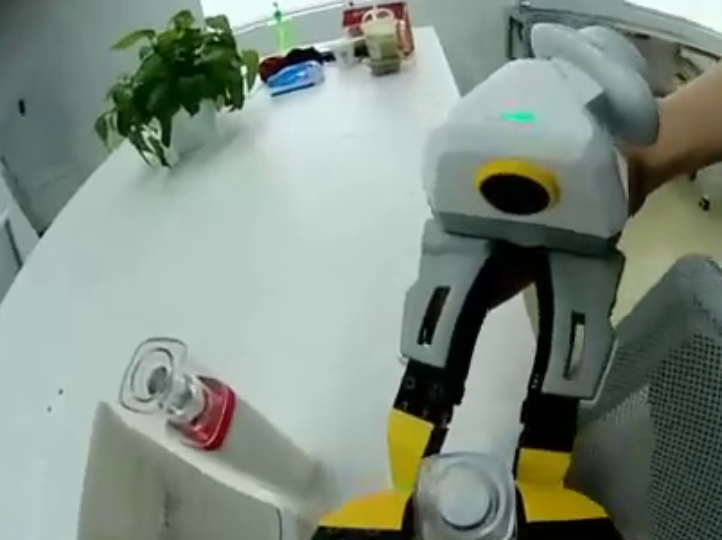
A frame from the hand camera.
<question>From where the camera stands, is pixel (721, 379) or pixel (214, 78) closer?
[A] pixel (721, 379)
[B] pixel (214, 78)</question>
<answer>A</answer>
<question>How far are pixel (721, 379) and pixel (246, 137) from each other?
[A] 86 cm
[B] 146 cm</question>
<answer>A</answer>
<question>From where this photo was taken, how far away is pixel (223, 456)?
[A] 17 cm
[B] 29 cm</question>
<answer>A</answer>
<question>What depth would a depth sensor at the camera report for pixel (564, 452)?
[A] 3 cm
[B] 11 cm
[C] 5 cm
[D] 7 cm</question>
<answer>B</answer>
<question>depth from camera for pixel (246, 137)
[A] 18 cm
[B] 78 cm
[C] 37 cm</question>
<answer>B</answer>
